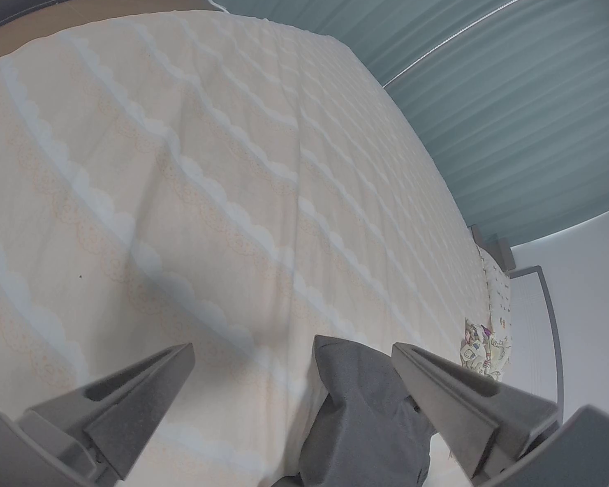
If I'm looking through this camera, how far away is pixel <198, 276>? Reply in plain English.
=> Estimated at 13.5cm.
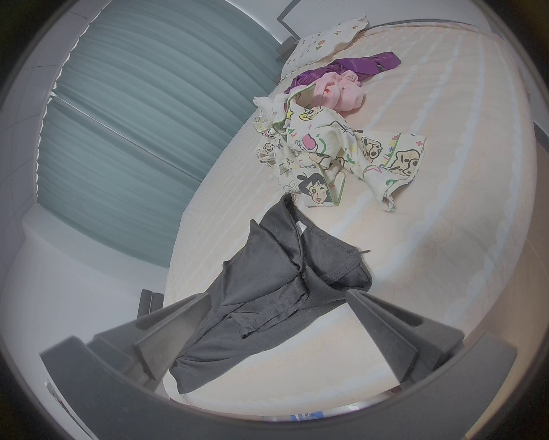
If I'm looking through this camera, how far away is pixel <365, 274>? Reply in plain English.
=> Estimated at 12.6cm.
